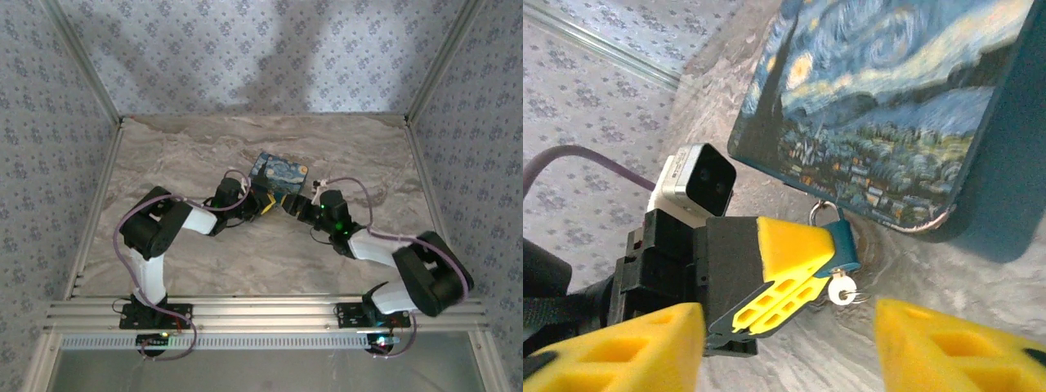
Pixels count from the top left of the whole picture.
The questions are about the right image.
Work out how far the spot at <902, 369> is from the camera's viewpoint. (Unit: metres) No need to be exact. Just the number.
0.08
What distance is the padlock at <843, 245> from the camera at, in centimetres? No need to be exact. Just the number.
16
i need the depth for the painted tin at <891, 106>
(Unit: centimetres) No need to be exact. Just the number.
12
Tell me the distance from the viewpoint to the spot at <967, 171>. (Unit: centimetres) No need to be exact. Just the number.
9
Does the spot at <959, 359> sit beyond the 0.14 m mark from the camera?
no
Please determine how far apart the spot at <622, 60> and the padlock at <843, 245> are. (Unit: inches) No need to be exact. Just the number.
29
